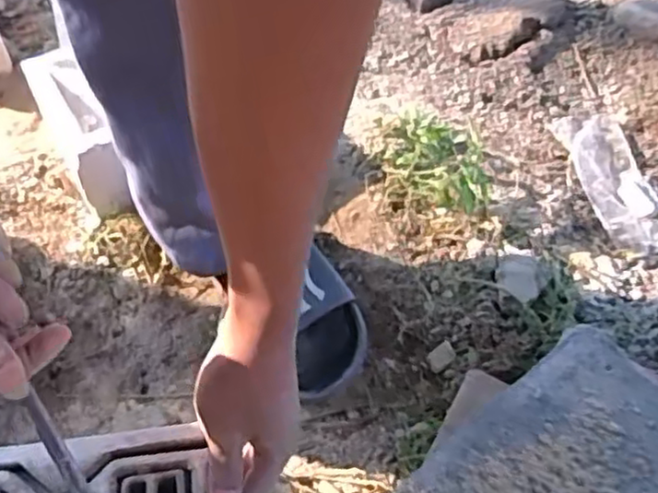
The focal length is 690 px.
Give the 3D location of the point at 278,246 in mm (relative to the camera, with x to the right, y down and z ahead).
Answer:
(-25, 1, 348)

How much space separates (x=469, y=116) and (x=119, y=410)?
0.537 metres

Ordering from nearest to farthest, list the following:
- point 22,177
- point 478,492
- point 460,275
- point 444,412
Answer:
point 478,492 < point 444,412 < point 460,275 < point 22,177

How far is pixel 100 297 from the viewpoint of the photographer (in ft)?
2.262

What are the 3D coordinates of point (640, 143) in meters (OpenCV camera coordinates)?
(0.375, -0.121, 0.862)

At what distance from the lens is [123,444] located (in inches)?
17.80

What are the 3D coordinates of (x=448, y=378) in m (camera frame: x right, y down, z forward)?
(0.110, 0.123, 0.634)

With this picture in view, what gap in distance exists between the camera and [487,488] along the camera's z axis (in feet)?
1.604

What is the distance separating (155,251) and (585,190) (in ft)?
1.560

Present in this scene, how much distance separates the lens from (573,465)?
0.499 meters

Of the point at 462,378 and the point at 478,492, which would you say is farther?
the point at 462,378

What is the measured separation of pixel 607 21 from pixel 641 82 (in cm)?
10.2

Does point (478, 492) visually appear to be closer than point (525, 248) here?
Yes

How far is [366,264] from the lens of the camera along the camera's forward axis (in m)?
0.720

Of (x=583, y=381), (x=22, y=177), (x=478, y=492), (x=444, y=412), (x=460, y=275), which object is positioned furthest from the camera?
(x=22, y=177)

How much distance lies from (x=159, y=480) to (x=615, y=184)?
60.8cm

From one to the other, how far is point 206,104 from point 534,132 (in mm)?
619

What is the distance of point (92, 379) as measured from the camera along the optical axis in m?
0.640

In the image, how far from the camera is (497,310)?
656mm

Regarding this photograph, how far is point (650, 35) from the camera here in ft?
3.043

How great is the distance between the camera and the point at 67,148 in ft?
2.673

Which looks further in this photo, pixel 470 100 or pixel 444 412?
pixel 470 100

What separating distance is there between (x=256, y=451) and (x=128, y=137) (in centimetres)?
26.8
